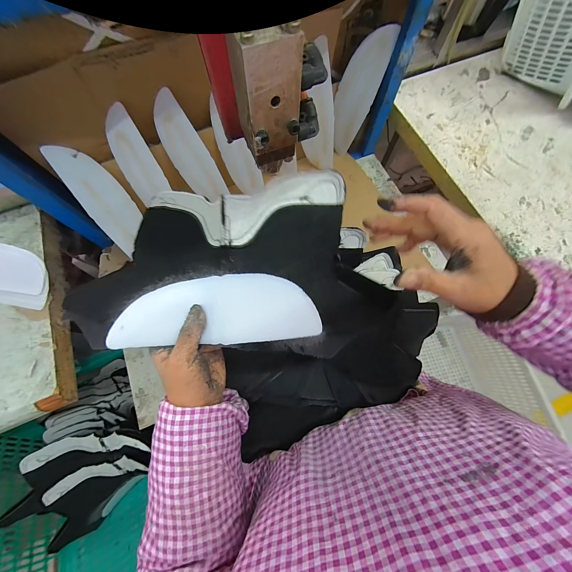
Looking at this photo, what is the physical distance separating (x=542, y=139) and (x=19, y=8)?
0.836m

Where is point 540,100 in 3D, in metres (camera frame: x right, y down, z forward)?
(0.566, -0.411, 0.539)

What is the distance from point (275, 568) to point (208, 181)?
1.752 feet

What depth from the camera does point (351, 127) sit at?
20.84 inches

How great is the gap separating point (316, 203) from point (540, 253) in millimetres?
459

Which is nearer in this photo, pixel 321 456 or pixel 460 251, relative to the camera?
pixel 460 251

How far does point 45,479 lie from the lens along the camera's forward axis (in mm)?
494

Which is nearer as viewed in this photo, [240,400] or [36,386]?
[240,400]

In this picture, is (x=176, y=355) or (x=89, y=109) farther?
(x=89, y=109)

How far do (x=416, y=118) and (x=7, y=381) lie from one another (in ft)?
2.955

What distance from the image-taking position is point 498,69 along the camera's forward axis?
0.580 m

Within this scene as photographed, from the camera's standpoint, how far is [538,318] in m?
0.193

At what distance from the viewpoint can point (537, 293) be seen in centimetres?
19.5

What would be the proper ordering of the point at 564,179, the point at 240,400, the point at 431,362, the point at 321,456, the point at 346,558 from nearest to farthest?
the point at 346,558
the point at 321,456
the point at 240,400
the point at 564,179
the point at 431,362

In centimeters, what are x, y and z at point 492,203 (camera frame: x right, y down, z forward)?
(39.6, -15.7, 46.5)

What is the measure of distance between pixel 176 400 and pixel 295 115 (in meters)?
0.272

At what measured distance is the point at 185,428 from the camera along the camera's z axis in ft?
0.787

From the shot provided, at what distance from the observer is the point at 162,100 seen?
379 millimetres

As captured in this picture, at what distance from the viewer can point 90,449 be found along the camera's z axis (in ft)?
1.718

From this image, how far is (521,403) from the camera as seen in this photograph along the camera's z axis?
89.5 cm

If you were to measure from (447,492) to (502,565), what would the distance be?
4.8cm

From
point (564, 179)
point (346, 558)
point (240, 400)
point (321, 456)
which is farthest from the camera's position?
point (564, 179)

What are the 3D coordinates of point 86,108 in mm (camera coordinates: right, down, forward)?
(-296, -263, 361)
